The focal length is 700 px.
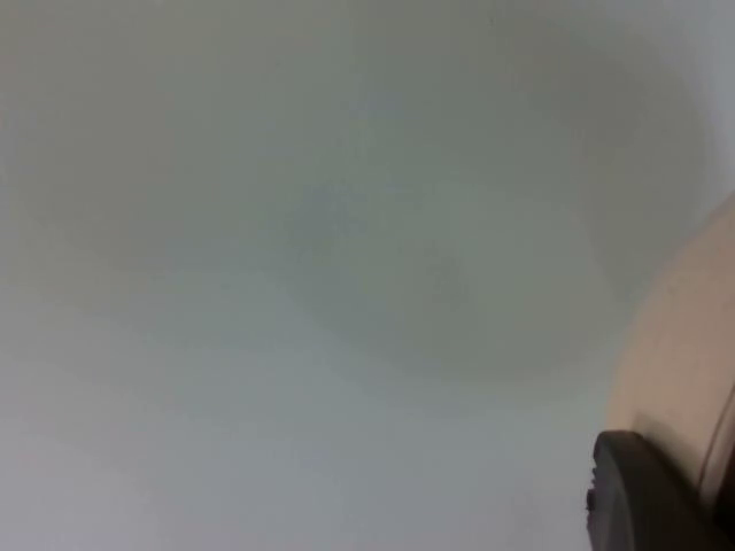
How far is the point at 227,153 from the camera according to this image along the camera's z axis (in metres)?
0.216

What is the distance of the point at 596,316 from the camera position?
0.248 metres

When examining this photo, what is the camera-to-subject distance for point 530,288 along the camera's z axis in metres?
0.242

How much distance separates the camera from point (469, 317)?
0.788ft

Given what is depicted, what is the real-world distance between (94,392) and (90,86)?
93 millimetres

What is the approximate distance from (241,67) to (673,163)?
0.147 m

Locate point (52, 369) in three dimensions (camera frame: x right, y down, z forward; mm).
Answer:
(-99, 25, 220)

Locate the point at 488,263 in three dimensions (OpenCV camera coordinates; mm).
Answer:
(39, -8, 238)

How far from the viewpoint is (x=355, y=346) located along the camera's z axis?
235 mm

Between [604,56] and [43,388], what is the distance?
0.680ft

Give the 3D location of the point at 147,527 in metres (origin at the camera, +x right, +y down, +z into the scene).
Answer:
(-0.074, 0.079, 0.234)

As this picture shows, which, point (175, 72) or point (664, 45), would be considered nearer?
point (175, 72)

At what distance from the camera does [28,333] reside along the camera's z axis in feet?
0.710

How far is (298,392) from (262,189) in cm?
6.8

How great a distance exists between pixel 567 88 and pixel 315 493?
0.523 ft

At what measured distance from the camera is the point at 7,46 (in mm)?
201

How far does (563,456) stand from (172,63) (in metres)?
0.186

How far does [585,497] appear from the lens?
10.26 inches

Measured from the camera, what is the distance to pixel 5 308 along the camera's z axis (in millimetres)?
213

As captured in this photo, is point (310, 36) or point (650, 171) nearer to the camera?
point (310, 36)

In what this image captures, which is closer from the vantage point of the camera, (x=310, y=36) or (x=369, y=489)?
(x=310, y=36)
